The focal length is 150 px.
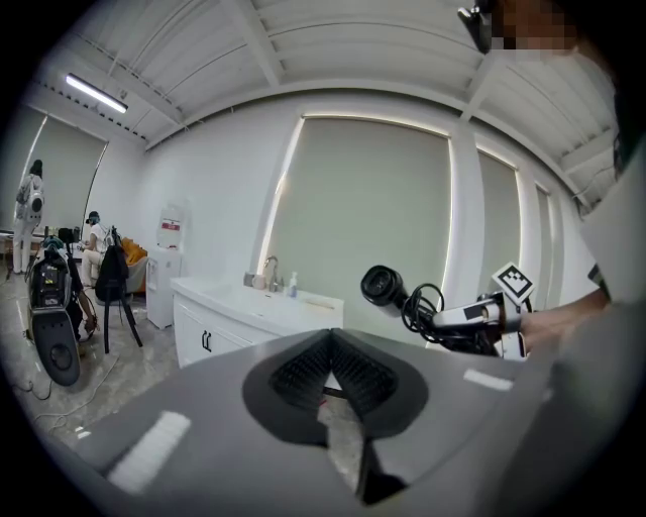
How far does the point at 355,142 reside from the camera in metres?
1.236

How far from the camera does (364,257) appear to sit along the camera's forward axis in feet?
3.712

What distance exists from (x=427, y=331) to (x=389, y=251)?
98.3 cm

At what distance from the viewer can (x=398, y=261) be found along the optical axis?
109.5 cm

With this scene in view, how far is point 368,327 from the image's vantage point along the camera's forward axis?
1.051m

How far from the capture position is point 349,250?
1.154 meters

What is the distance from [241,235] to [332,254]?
0.767 metres

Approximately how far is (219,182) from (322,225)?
1.163m

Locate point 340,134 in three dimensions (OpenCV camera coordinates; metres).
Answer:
(0.162, -1.222, 1.269)

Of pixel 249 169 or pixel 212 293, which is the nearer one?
pixel 212 293

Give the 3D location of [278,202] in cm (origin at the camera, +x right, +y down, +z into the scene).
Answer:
(-41.6, -49.7, 129.4)

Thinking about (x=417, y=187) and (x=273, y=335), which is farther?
(x=417, y=187)

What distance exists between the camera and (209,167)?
1.331 meters

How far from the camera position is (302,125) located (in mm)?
1350

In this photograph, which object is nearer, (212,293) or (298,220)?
(212,293)

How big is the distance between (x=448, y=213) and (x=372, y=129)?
42.61 inches

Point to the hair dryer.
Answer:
[384,286]

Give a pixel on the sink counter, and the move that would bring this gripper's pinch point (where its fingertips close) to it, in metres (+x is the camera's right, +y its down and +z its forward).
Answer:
(257, 303), offset (-0.375, 0.200, 0.673)

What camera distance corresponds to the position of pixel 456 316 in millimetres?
173
